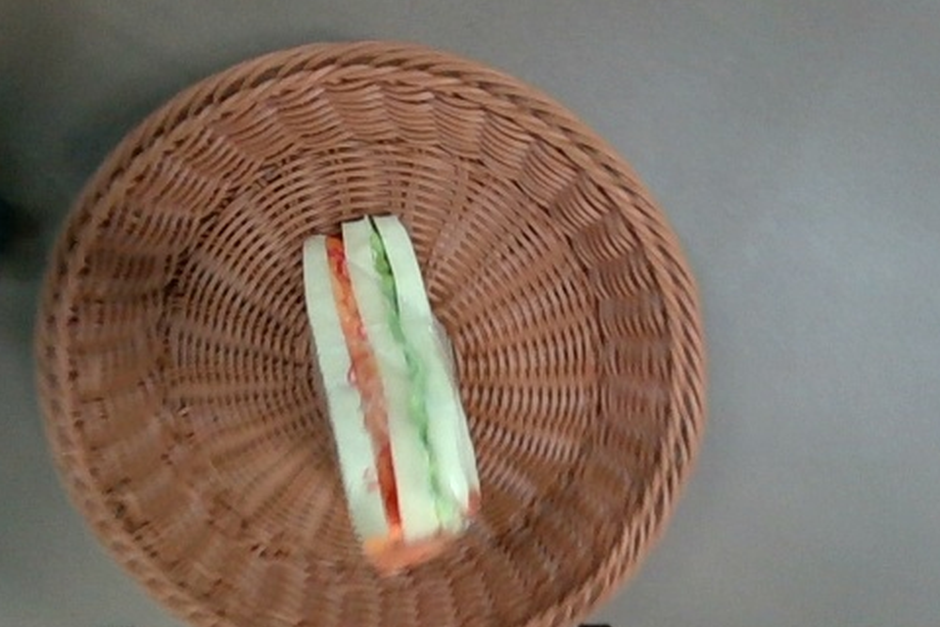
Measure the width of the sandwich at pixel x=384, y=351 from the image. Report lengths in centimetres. Just about 5.4 centimetres.
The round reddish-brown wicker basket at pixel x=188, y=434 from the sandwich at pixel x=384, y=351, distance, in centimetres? Around 11.7 centimetres, point to point.
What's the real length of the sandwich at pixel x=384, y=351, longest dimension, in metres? About 0.149 metres, I think.
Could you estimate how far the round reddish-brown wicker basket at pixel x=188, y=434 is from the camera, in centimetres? About 36.5 centimetres from the camera.
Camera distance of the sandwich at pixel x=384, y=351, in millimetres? That's 318 millimetres.
